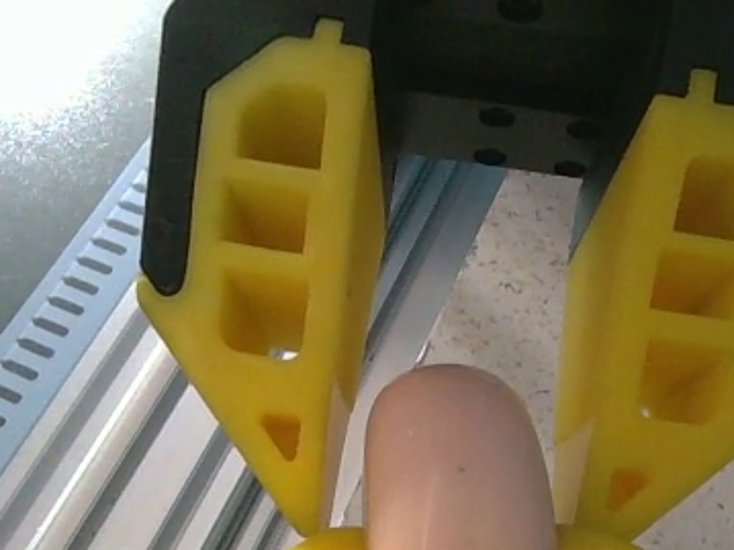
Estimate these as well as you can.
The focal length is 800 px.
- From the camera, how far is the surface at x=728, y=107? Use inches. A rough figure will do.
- 4 inches
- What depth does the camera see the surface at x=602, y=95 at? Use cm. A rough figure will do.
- 13 centimetres
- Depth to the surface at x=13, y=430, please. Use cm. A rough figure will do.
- 34 centimetres
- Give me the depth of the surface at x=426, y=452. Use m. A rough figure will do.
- 0.08 metres
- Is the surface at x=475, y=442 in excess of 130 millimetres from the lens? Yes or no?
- No
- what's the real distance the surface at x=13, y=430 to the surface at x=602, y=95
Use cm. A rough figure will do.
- 29 centimetres
